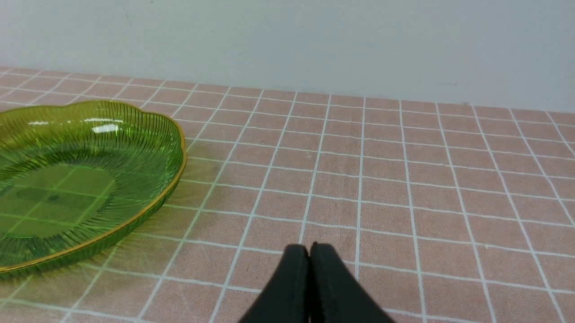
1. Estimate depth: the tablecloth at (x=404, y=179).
416 millimetres.
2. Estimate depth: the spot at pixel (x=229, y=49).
551 millimetres.
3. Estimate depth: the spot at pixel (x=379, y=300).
293 millimetres.
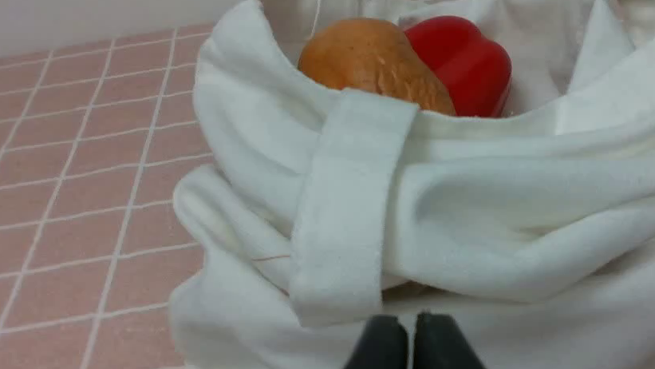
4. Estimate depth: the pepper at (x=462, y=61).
321 millimetres.
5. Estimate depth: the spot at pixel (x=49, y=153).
457 millimetres.
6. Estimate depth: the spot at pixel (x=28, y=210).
414 millimetres.
